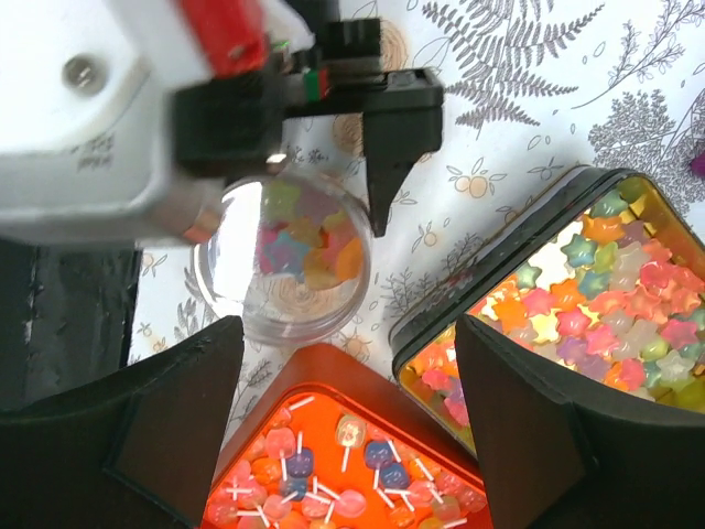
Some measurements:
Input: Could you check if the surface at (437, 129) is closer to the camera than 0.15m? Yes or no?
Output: yes
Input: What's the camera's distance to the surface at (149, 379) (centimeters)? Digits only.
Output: 8.8
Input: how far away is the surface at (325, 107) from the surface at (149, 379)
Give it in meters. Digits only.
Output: 0.079
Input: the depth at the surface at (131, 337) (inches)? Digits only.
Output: 11.7
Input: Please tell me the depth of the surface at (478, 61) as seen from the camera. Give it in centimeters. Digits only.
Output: 24.5
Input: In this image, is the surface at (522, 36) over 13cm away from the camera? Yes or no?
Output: yes
